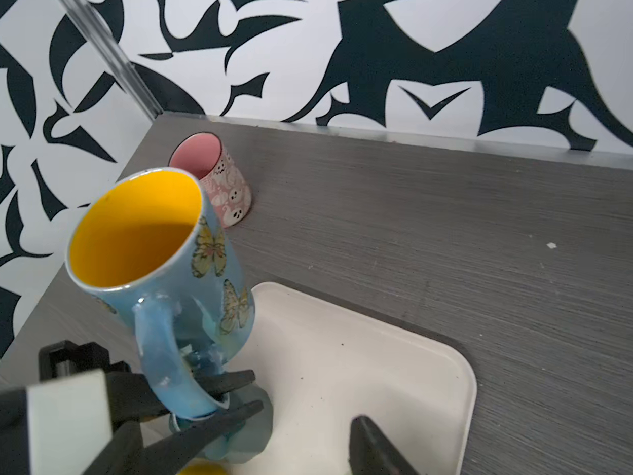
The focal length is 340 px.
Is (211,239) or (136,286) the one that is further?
(211,239)

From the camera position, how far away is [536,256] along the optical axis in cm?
42.5

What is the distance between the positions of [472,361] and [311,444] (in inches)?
7.31

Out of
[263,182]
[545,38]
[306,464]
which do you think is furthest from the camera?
[263,182]

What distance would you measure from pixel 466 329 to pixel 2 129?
0.750 meters

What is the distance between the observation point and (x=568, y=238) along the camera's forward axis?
429mm

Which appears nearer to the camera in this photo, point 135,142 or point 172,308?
point 172,308

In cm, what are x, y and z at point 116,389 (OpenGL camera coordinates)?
(-9.3, -6.6, -14.3)

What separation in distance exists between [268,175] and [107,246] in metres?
0.386

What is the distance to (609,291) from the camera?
39.8cm

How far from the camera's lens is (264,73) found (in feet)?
1.859

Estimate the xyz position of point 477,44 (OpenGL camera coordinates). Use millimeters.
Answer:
(175, 205, -430)

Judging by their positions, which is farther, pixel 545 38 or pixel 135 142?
pixel 135 142

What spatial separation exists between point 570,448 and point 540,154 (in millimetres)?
311

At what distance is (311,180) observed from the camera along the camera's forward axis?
53.7 centimetres

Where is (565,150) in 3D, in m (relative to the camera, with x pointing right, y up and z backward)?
(0.302, 0.102, -0.500)

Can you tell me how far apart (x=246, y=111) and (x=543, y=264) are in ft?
1.695

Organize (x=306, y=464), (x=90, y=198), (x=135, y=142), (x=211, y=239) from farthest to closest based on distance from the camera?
(x=135, y=142) → (x=90, y=198) → (x=306, y=464) → (x=211, y=239)

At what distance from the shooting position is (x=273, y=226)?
0.512 metres

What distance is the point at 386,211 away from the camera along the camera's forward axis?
487 mm

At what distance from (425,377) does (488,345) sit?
7.0cm

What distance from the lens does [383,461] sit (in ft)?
0.271

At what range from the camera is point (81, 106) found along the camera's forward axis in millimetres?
611
